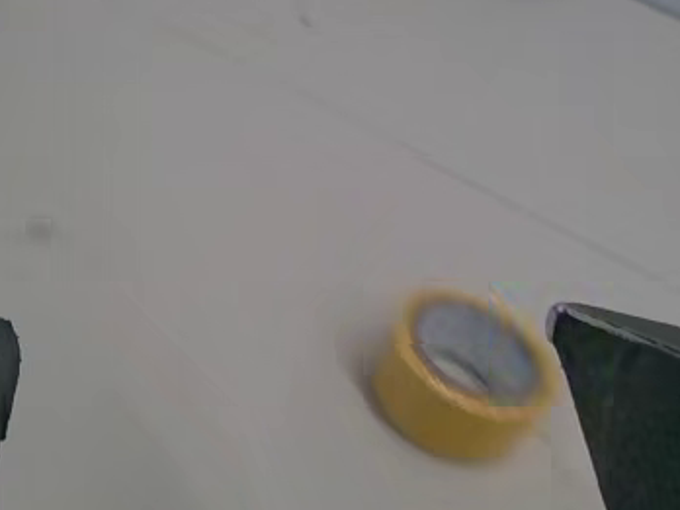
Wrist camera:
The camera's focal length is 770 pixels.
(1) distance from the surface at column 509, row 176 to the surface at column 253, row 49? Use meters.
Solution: 0.124 meters
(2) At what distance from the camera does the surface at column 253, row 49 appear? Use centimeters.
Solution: 33.9 centimeters
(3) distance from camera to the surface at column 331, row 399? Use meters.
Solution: 0.192 meters
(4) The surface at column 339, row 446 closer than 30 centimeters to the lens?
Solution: yes
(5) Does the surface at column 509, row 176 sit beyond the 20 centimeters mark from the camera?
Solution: yes
